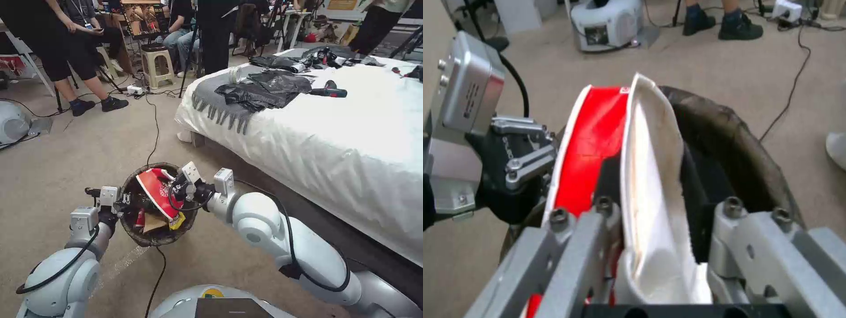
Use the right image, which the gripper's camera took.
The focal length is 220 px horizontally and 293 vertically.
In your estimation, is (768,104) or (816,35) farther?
(816,35)

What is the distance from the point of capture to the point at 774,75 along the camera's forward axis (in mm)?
1169

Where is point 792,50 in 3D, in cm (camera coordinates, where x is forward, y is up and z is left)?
(129.5, 47.8, -93.7)

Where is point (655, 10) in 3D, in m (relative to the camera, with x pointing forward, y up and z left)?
(2.123, 1.058, -0.199)

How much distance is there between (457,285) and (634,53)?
1.375 m

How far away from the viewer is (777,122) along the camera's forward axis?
95.0 cm

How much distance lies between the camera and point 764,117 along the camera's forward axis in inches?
38.77

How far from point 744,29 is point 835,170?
98.1cm

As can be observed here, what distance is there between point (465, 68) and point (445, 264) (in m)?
0.867

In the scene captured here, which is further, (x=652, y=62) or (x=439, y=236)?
(x=652, y=62)

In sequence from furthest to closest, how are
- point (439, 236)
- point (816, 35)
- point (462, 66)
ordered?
point (816, 35)
point (439, 236)
point (462, 66)

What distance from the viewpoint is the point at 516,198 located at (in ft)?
0.682

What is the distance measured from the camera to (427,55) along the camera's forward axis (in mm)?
1459

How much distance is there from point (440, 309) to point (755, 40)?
5.998ft

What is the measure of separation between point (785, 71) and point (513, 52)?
216.1 centimetres

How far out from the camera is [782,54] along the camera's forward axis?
50.62 inches

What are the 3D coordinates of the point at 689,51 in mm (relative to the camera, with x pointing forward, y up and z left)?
(1500, 542, -370)

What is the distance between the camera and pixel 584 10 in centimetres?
164.0

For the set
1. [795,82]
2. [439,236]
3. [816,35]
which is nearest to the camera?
[439,236]

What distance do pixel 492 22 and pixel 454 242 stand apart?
262.1 cm

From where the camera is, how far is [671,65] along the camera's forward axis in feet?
4.661

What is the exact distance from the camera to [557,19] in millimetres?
2542
